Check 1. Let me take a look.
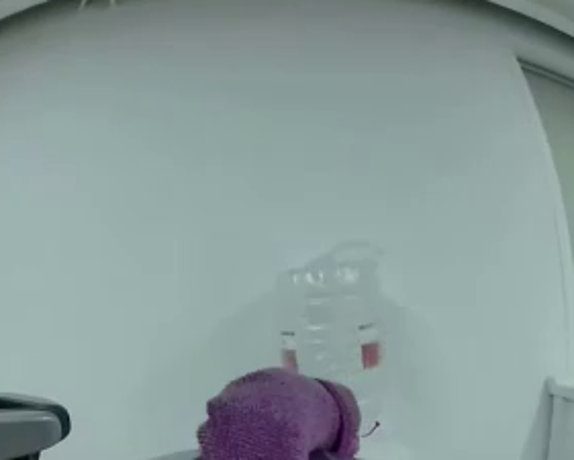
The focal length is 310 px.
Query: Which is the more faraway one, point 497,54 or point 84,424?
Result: Point 497,54 sits farther back.
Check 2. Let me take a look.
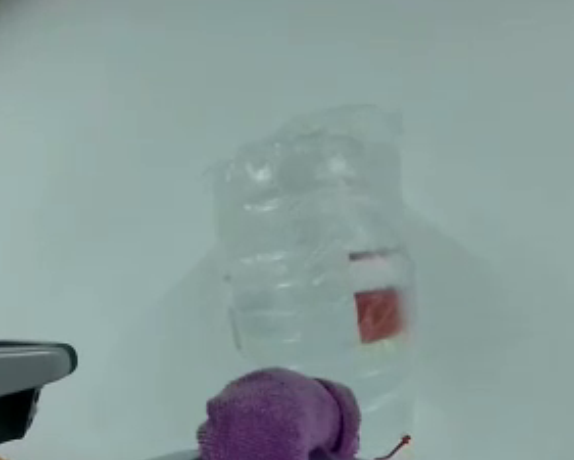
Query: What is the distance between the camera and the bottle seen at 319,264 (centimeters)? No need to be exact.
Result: Somewhere near 35 centimetres.
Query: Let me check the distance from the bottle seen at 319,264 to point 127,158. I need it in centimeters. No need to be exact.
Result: Approximately 66 centimetres.
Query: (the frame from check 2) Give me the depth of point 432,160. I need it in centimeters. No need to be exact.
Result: Point 432,160 sits about 68 centimetres away.
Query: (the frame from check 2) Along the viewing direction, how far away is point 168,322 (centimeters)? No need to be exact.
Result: Estimated at 68 centimetres.
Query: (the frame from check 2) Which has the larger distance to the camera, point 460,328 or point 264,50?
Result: Point 264,50 sits farther back.
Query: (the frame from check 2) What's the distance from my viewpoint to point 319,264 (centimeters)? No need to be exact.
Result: That's 35 centimetres.
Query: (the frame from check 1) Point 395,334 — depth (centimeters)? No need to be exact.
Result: I'd say 101 centimetres.
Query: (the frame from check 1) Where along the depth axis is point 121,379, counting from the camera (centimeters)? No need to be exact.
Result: 87 centimetres from the camera.
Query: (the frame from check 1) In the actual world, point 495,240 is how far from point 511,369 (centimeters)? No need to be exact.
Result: It comes to 54 centimetres.
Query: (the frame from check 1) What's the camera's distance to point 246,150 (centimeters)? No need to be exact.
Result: Close to 113 centimetres.
